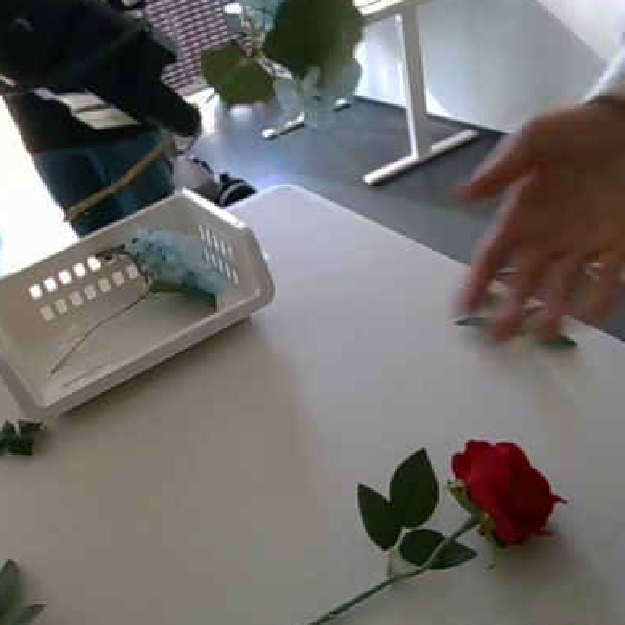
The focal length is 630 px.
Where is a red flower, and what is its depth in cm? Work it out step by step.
Location: (506, 489)
Opposite edges: (477, 511), (531, 466)
Size in the image = sqrt((531 - 477)^2 + (511 - 466)^2) = 70 px
True size ≈ 5.6 cm
Distance = focal length * true size / size in the image = 630 * 5.6 / 70 = 50.4 cm
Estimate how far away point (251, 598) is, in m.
0.54
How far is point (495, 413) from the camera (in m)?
0.63
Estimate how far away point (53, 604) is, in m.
0.59
